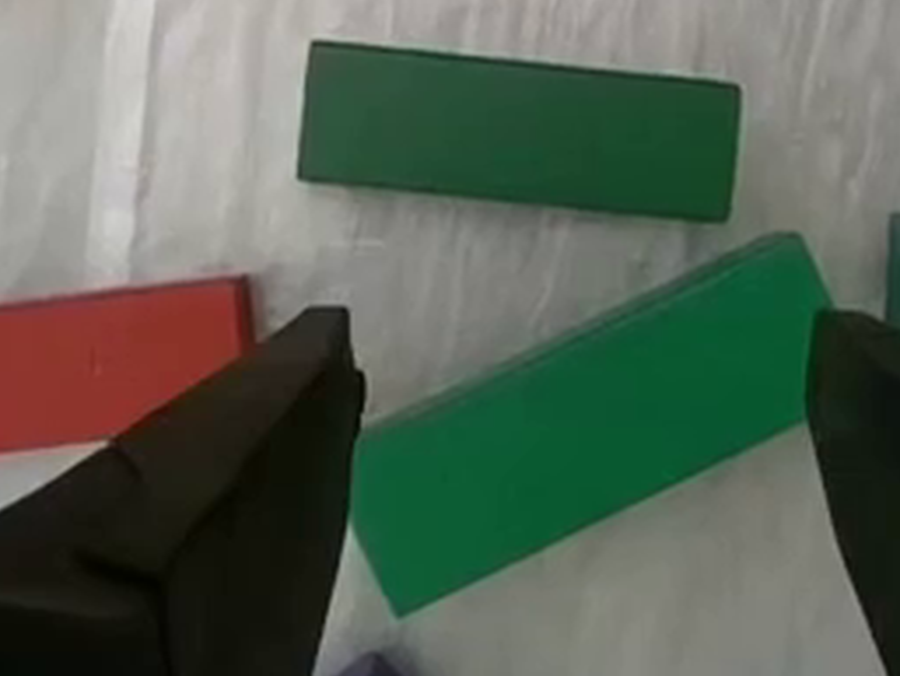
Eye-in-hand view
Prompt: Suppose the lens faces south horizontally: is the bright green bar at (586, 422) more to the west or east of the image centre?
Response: west

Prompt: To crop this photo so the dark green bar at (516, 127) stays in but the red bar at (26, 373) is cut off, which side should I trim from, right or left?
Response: left

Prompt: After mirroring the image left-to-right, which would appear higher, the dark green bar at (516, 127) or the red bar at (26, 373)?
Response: the dark green bar

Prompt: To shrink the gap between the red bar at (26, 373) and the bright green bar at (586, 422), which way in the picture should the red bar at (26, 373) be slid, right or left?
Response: right

